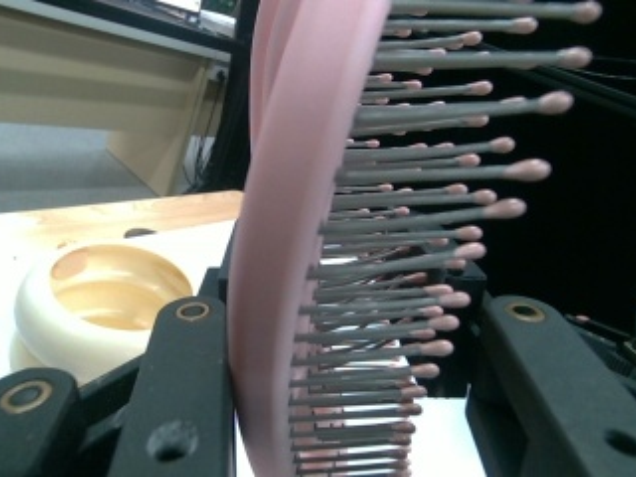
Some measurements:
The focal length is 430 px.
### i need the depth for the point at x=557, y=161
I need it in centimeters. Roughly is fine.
Approx. 107 cm.

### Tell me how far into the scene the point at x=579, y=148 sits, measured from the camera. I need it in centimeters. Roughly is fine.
Approx. 105 cm.

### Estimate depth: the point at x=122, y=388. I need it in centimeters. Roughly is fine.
Approx. 7 cm.

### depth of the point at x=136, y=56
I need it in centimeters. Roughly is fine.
Approx. 151 cm.

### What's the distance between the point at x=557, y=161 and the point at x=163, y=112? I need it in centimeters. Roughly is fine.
Approx. 141 cm.

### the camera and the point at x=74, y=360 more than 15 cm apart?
Yep.

